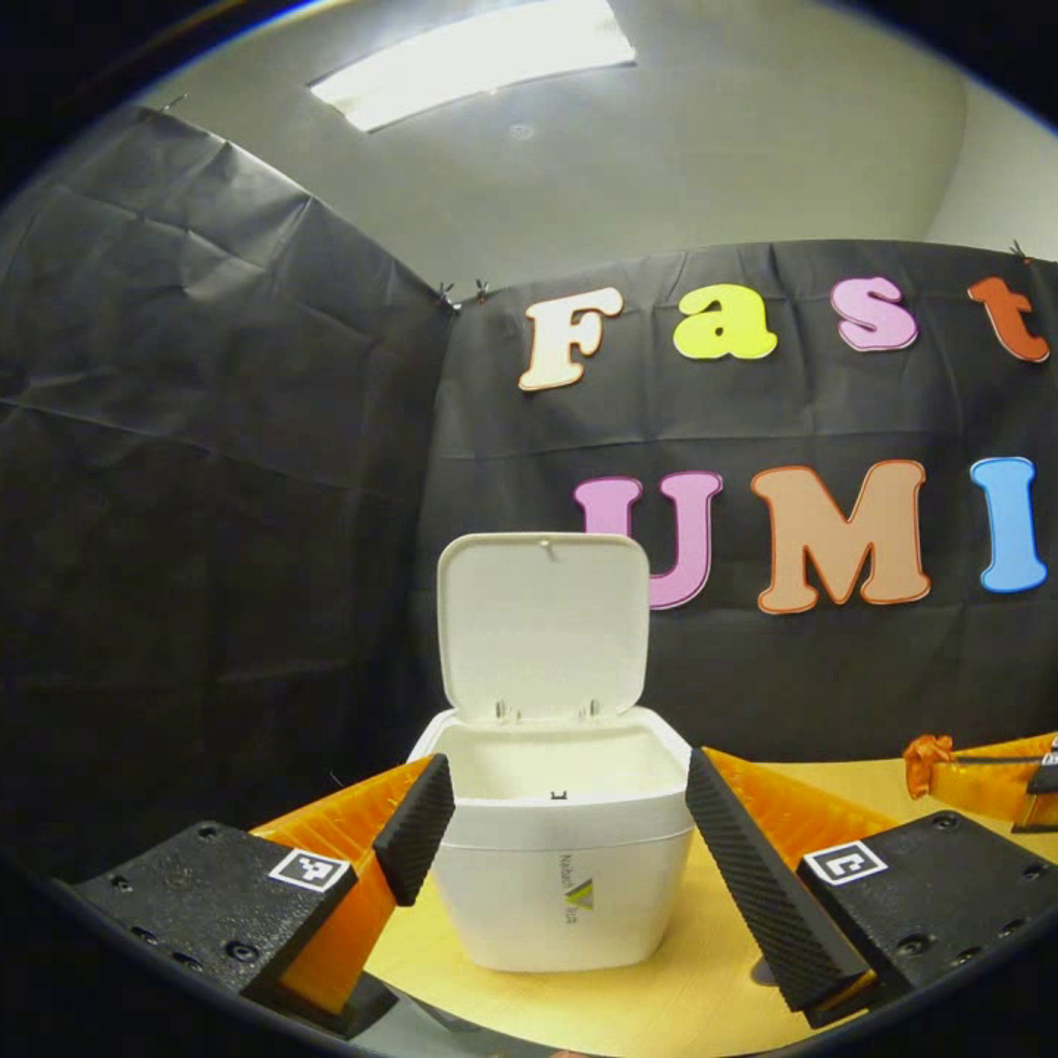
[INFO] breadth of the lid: 19.6 cm
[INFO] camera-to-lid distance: 41.9 cm
